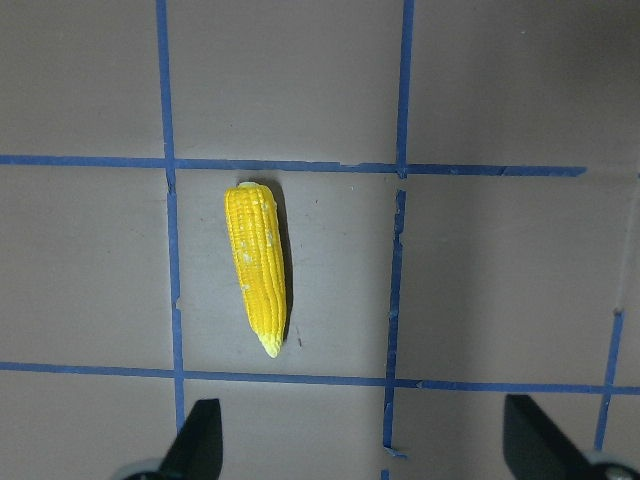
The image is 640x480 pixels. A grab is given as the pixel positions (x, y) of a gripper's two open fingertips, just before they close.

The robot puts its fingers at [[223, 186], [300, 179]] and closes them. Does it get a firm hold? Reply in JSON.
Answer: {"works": false, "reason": "off_balance"}

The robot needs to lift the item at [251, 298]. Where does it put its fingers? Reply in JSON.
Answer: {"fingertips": [[232, 274], [295, 268]]}

